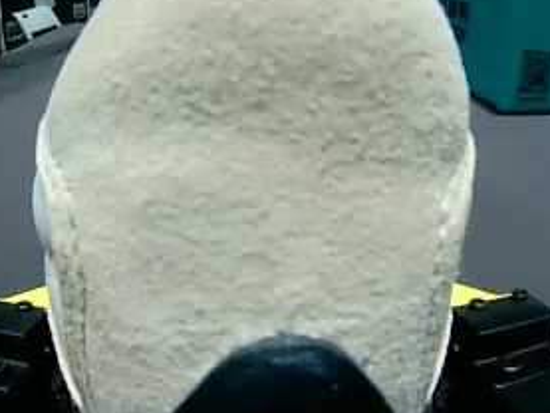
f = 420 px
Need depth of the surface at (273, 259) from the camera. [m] approx. 0.056 m
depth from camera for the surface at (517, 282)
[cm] approx. 16.2 cm
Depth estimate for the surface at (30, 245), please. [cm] approx. 17.7 cm
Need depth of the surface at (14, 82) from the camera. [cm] approx. 40.4 cm
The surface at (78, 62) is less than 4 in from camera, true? yes
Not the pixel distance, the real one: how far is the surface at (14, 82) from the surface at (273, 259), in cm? approx. 48.0 cm
